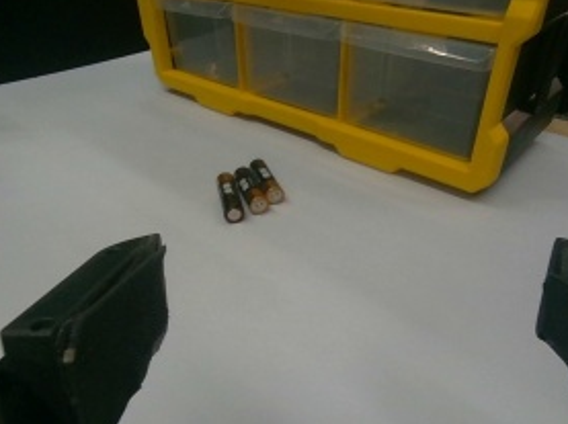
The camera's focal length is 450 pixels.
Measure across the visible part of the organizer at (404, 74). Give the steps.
True span ≈ 37.1 cm
Opposite edges: (179, 91), (558, 91)
Apparent span = 558 - 179 = 379 px
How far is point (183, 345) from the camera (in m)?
0.224
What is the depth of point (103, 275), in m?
0.074
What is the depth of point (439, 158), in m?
0.332
